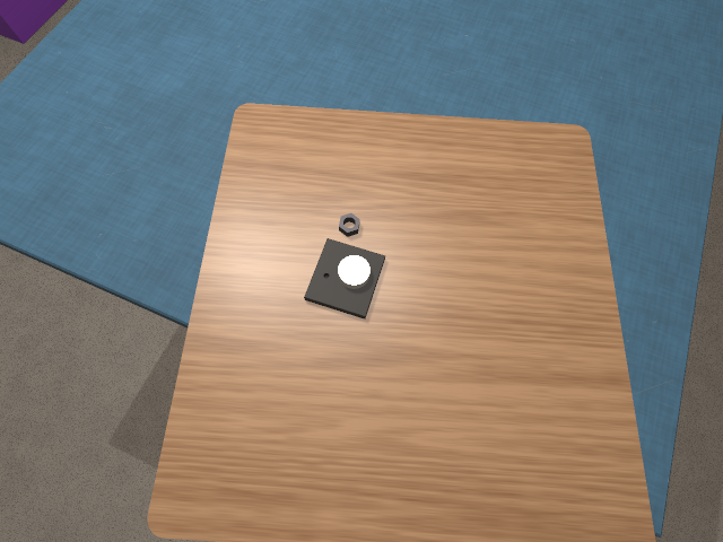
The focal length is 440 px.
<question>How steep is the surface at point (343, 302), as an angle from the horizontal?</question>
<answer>Around 1 degree.</answer>
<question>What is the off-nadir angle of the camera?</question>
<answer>Around 22 degrees.</answer>
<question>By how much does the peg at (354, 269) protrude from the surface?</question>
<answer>Around 0.4 in.</answer>
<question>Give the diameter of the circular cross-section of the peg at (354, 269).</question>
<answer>Around 1.2 in.</answer>
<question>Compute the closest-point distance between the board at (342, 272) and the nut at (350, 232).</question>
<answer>Around 0.4 in.</answer>
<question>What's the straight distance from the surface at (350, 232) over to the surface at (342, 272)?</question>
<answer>Around 1.9 in.</answer>
